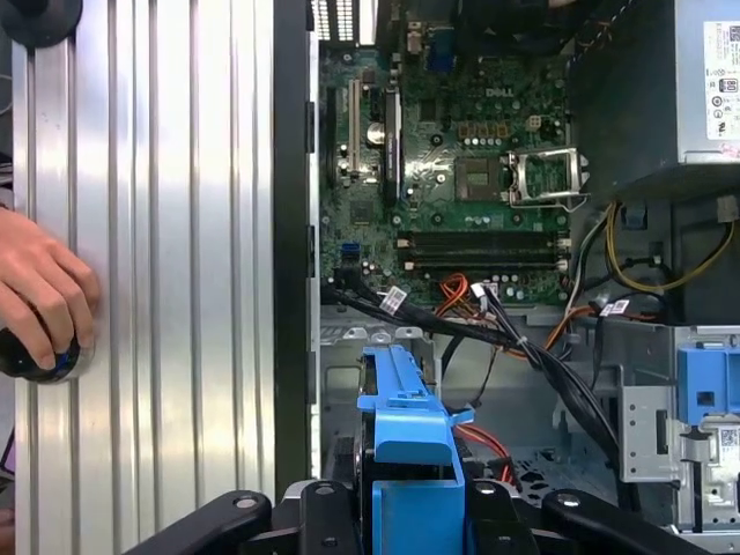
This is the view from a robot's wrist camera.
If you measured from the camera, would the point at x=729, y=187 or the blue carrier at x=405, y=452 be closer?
the blue carrier at x=405, y=452
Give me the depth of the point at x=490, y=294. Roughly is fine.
400 mm
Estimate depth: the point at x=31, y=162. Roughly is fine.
447 mm
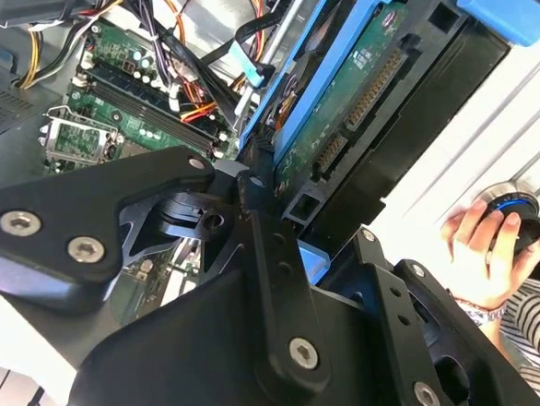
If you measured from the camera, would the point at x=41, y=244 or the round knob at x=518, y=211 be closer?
the point at x=41, y=244
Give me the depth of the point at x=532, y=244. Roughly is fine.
416 mm
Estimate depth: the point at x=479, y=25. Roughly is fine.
90 mm
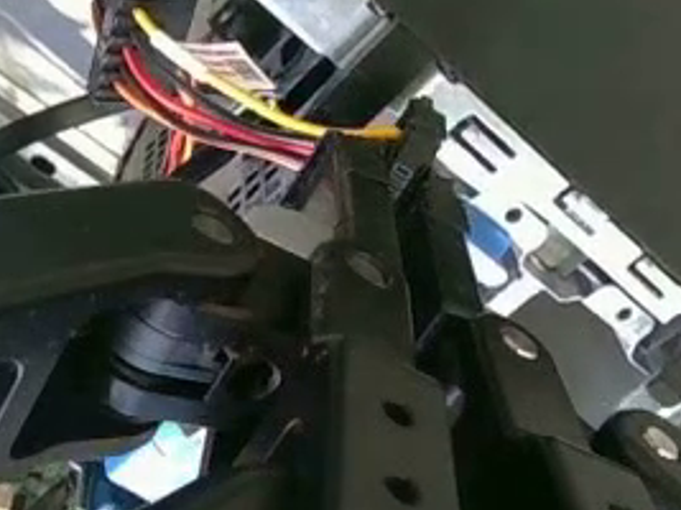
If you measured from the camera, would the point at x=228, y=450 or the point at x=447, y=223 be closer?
the point at x=228, y=450
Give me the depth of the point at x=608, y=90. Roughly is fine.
161 mm
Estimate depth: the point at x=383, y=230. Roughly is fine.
130 mm
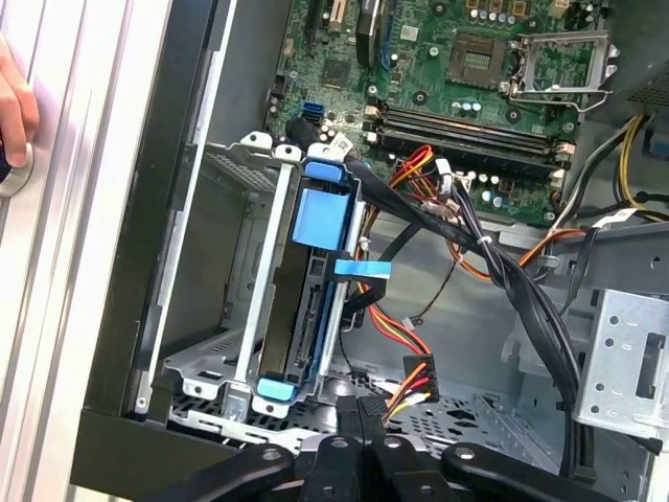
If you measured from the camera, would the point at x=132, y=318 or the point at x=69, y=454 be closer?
the point at x=132, y=318
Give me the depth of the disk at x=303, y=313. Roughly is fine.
202 mm
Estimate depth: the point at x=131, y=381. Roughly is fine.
189 mm
